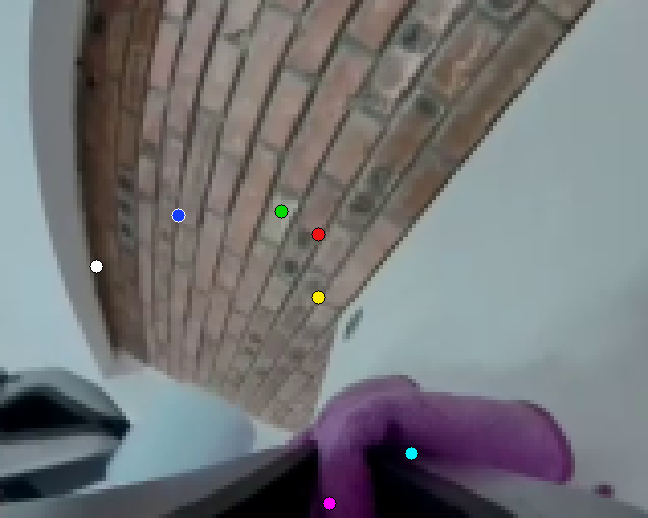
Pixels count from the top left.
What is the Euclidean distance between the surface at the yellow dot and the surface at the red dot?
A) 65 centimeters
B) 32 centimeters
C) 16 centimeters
C
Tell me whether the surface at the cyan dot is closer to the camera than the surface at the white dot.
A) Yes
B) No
A
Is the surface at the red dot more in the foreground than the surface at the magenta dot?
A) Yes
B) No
B
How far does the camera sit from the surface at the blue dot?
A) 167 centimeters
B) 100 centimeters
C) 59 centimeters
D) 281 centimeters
C
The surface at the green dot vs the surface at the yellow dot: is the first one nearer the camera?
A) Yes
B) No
A
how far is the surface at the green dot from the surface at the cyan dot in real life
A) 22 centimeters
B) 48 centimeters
B
